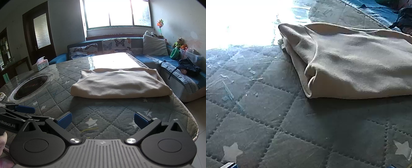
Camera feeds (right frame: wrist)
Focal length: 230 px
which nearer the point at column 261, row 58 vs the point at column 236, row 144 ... The point at column 236, row 144
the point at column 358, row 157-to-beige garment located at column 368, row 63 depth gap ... 10.0 cm
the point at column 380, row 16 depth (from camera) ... 161.6 cm
